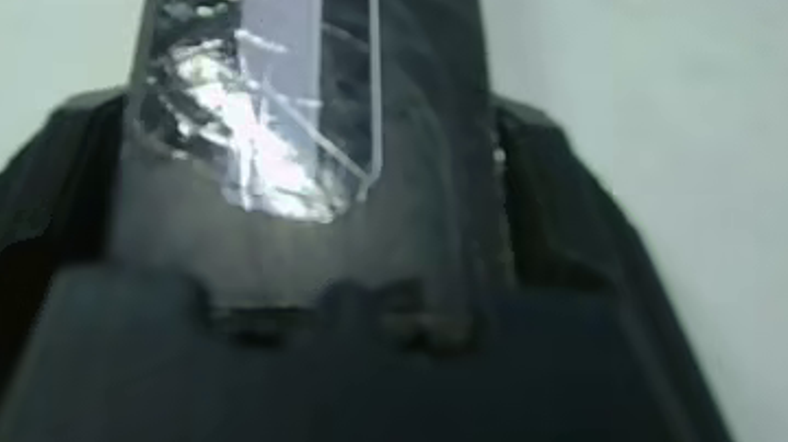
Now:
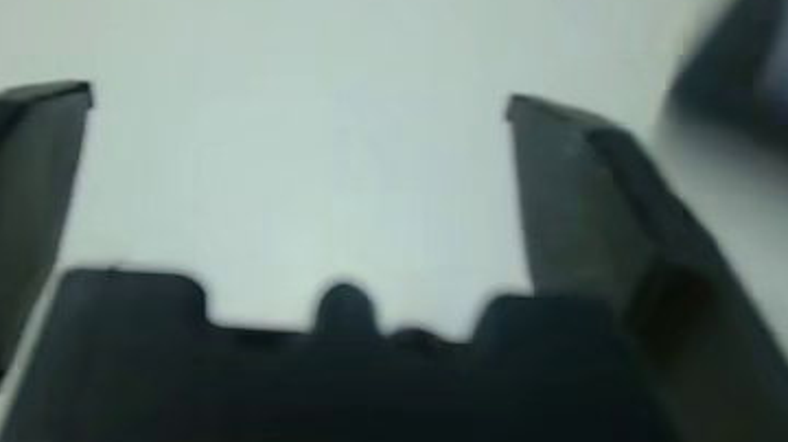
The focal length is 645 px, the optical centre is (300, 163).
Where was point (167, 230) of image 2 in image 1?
out of view
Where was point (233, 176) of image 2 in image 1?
out of view
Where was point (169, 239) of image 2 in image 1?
out of view
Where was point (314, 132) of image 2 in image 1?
out of view
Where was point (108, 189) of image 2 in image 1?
out of view
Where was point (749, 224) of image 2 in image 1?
out of view
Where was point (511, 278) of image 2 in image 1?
hidden
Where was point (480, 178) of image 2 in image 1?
out of view
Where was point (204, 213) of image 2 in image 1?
out of view
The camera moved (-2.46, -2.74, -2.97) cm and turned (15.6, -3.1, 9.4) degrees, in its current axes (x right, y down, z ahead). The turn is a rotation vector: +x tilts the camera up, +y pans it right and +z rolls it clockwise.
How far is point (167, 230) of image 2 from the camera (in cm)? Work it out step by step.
Match in image 1: out of view, so can't triangulate
Depth by eye ≈ 21.3 cm
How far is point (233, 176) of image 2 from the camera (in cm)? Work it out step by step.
Match in image 1: out of view, so can't triangulate
Depth by eye ≈ 22.1 cm
